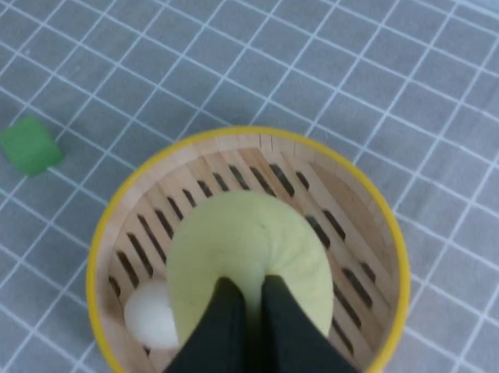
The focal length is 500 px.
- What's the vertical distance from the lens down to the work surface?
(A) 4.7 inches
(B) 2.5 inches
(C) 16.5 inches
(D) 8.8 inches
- C
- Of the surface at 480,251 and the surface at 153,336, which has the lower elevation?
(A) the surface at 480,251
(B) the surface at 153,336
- A
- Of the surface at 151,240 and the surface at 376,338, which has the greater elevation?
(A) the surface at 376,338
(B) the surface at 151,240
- A
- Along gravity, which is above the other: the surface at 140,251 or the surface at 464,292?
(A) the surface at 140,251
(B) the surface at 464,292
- A
